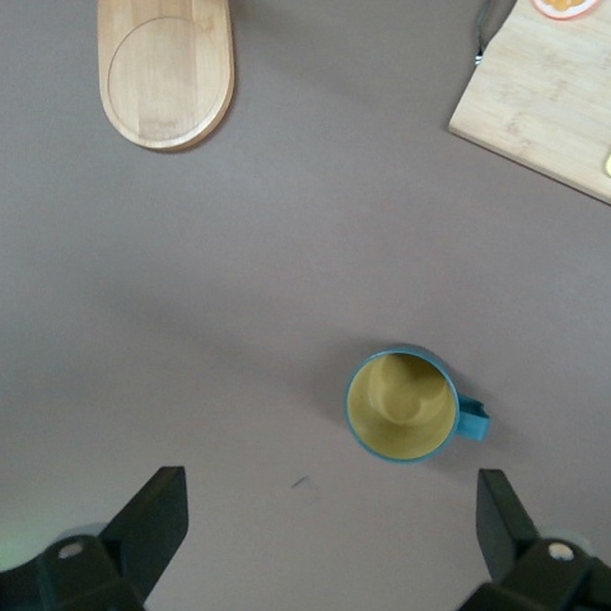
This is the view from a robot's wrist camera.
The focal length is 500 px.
Prompt: In the camera image, which side of the gripper is the rectangular wooden cutting board at 555,92 on: left or right?
Response: Right

Prompt: Toward which side of the image, left or right, must the cup at 405,410 move to be horizontally centred?
Response: Left

Prompt: For the gripper to back away from the rectangular wooden cutting board at 555,92, is the correct image-space direction up or down?
Response: Down

Prompt: With the cup at 405,410 as the fixed target, is the rectangular wooden cutting board at 555,92 moved down or up in the image?
Response: Down

